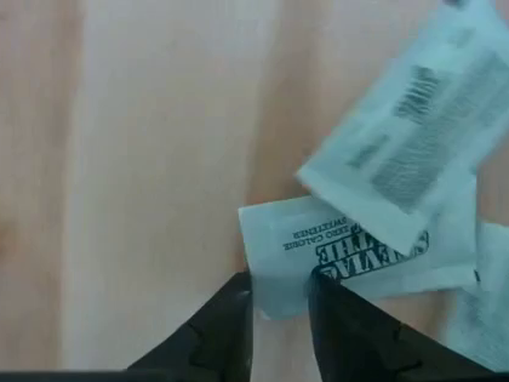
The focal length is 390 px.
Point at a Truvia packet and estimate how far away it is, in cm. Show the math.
Position in the image: (409, 144)
Opposite edges: (380, 79), (477, 163)
Span in the image = sqrt((477 - 380)**2 + (163 - 79)**2) = 128 px
Real span ~ 3.4 cm
Distance = focal length * real span / span in the image = 390 * 3.4 / 128 = 10.4 cm
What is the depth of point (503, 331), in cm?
11.5
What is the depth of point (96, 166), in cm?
9.7
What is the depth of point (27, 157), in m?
0.095
